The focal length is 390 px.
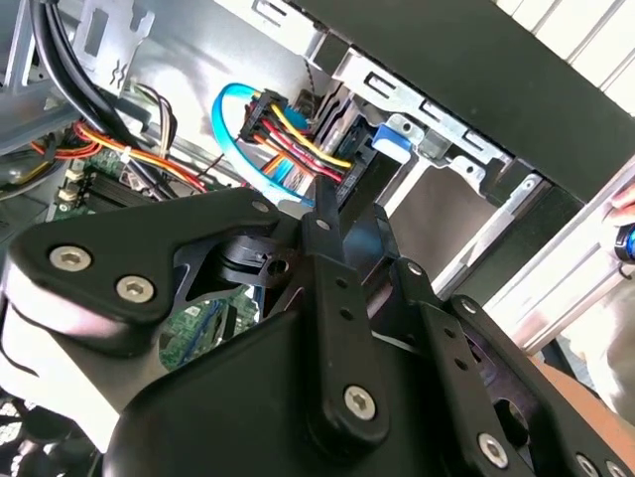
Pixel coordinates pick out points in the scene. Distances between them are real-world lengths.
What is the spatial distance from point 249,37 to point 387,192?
183mm

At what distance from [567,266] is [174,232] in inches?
16.80

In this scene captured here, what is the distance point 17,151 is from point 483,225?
1.087 ft

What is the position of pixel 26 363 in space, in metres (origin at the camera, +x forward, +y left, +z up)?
(0.070, 0.052, -0.023)

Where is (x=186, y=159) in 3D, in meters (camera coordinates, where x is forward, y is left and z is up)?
(0.337, 0.112, 0.066)

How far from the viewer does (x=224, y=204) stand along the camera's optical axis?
10.3cm

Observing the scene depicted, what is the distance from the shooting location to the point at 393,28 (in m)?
0.13

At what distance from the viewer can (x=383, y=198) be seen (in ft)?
0.61

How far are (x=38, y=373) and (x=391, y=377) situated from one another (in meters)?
0.07

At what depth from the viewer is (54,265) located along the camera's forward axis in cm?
6.4

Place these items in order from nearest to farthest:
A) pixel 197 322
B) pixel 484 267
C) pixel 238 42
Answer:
pixel 484 267 < pixel 238 42 < pixel 197 322

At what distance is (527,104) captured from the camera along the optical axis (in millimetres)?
147

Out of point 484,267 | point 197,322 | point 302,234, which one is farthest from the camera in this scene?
point 197,322

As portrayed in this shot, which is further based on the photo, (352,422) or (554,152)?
(554,152)

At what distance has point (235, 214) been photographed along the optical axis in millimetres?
102

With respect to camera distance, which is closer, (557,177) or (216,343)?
(557,177)

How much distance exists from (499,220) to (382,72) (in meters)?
0.09

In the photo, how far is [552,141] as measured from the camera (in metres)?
0.15

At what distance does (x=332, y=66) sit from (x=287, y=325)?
0.337 feet

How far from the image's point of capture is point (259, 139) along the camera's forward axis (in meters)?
0.17

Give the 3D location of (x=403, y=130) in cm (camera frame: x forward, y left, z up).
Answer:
(16.6, -3.7, 4.5)

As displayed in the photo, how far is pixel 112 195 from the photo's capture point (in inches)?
12.79

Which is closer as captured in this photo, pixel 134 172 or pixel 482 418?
pixel 482 418
